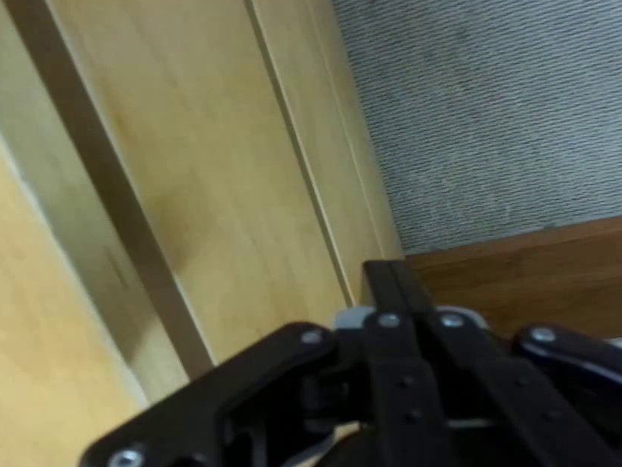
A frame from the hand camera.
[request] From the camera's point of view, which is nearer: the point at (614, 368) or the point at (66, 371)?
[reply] the point at (614, 368)
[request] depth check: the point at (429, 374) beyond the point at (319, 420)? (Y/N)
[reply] N
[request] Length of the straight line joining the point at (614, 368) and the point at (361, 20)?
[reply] 724 mm
